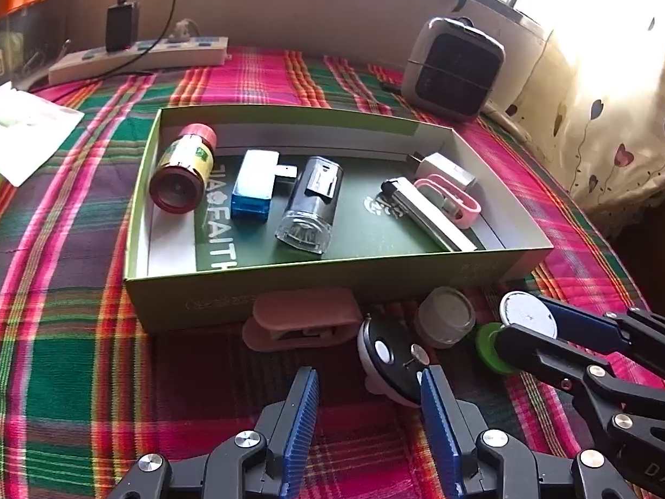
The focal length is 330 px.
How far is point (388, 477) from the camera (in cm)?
11.9
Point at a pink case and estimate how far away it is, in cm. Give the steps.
Pixel: (330, 313)
Edge pixels: (244, 324), (361, 314)
Span in the image = √((361 − 244)² + (324 − 314)²) = 117 px
True span ≈ 5.0 cm
Distance = focal length × true span / span in the image = 330 × 5.0 / 117 = 14.1 cm
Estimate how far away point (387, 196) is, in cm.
23.0
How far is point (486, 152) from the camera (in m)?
0.38
